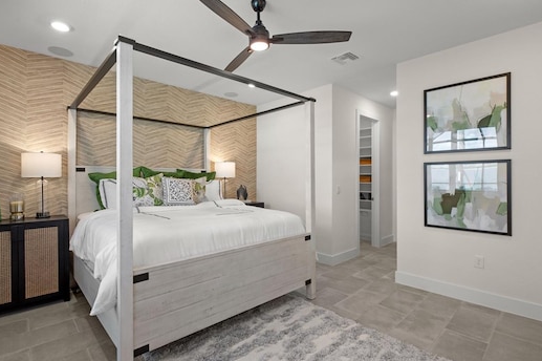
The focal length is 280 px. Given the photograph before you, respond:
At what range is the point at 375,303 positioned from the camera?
287 cm

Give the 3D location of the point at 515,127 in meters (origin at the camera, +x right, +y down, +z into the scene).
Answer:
(2.26, -0.49, 2.76)

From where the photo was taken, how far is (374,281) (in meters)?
3.49

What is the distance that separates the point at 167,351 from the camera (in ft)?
6.46

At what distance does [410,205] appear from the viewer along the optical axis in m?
3.42

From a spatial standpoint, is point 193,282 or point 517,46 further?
point 517,46

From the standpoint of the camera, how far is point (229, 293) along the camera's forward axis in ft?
7.07

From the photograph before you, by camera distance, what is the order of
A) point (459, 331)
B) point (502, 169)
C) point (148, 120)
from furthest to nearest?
1. point (148, 120)
2. point (502, 169)
3. point (459, 331)

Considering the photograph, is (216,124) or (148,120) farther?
(216,124)

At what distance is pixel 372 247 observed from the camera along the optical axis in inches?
209

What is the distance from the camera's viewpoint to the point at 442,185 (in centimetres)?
316

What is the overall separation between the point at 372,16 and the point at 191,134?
2891 millimetres

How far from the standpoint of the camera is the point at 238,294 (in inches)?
87.6

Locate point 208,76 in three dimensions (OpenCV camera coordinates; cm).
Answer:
(-84, -138, 370)

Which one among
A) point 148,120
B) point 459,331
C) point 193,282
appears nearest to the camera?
point 193,282

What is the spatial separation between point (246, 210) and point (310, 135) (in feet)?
3.49

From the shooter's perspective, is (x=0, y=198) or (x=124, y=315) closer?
(x=124, y=315)

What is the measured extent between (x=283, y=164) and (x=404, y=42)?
2.47 m

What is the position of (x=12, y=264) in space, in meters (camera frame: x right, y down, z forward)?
(-2.35, 0.77, 2.43)

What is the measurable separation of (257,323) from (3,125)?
10.5ft

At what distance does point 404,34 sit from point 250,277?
268 centimetres

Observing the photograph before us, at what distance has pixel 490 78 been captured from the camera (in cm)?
289

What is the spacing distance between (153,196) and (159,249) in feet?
5.25
